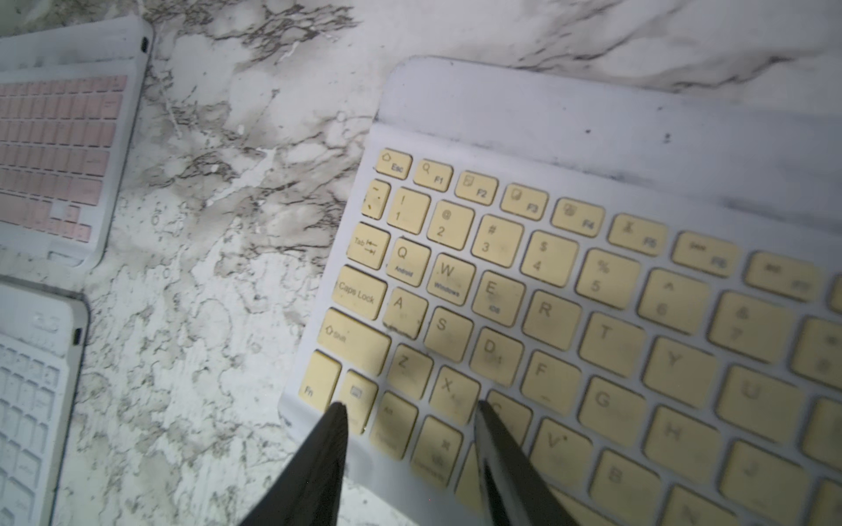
fingertip-to-yellow-keyed keypad at [495, 243] lateral offset ... Right: 2.6 centimeters.
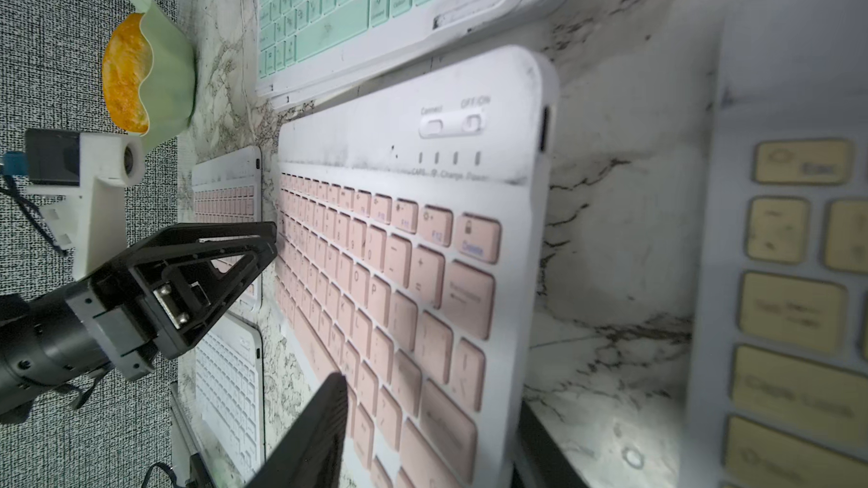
fingertip-to-yellow-keyed keypad at [791, 309] lateral offset ... Right: 8.9 centimeters.
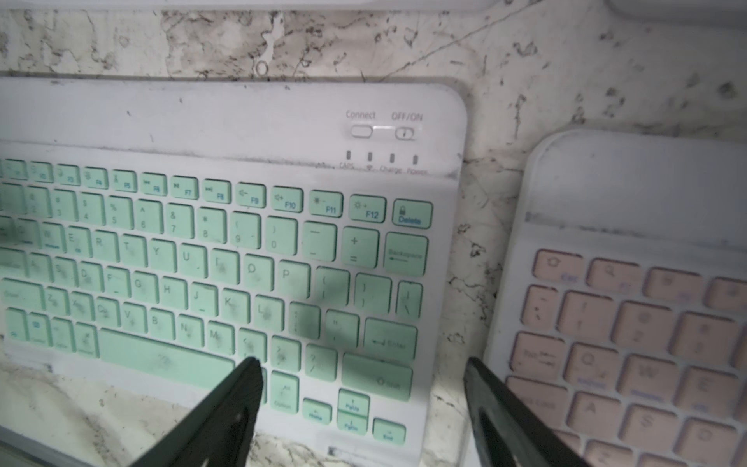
fingertip-to-mint green keypad at [154, 187] lateral offset ... Left: 10.0 centimeters.
